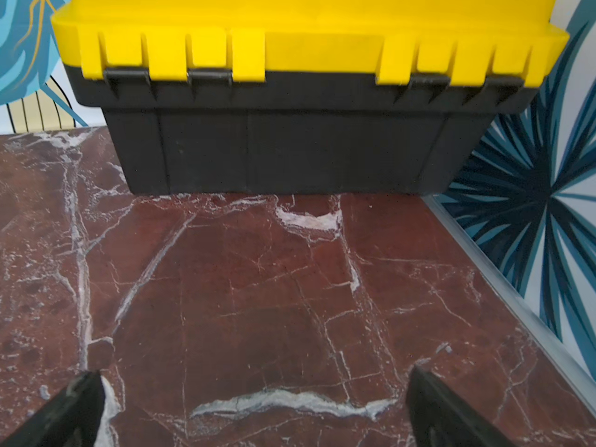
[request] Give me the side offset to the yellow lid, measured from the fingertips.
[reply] Left by 0.4 cm.
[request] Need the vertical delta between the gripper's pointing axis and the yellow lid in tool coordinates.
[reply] Up by 10.4 cm.
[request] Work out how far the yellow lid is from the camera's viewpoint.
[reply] 19.9 cm.
